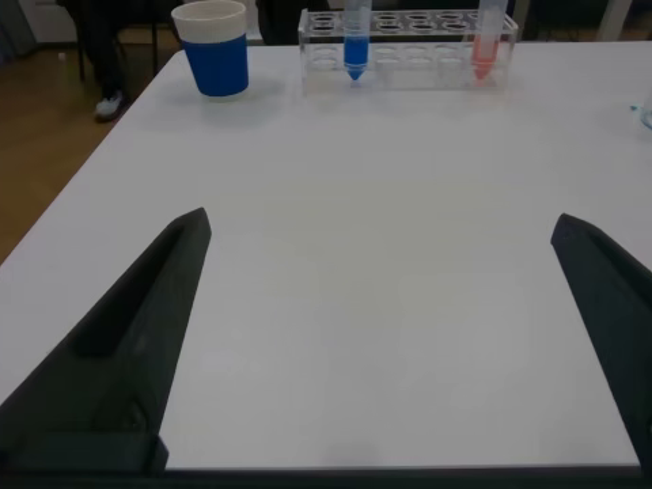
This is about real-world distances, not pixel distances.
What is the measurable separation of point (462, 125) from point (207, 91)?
286 millimetres

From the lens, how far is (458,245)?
12.56 inches

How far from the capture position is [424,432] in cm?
22.2

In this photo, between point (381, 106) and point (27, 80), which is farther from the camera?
point (27, 80)

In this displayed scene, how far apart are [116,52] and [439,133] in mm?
2057

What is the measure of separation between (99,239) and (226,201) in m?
0.099

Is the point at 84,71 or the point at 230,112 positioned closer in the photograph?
the point at 230,112

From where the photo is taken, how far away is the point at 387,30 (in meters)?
0.493

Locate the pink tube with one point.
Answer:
(488,41)

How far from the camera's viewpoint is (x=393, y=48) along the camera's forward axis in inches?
23.68

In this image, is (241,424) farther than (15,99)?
No

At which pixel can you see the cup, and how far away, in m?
[215,46], 0.459 m

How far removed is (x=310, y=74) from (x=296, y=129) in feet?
0.410

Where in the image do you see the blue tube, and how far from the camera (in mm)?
[356,38], 475 mm

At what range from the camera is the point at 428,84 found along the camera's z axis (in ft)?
1.702

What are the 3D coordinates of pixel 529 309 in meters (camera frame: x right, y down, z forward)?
(0.130, 0.041, 0.274)

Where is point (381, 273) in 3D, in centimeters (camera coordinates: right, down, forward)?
(3.8, 2.0, 30.2)

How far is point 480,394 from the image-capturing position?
23.5 cm

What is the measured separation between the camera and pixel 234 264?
0.315m

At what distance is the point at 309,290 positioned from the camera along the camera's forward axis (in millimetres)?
295
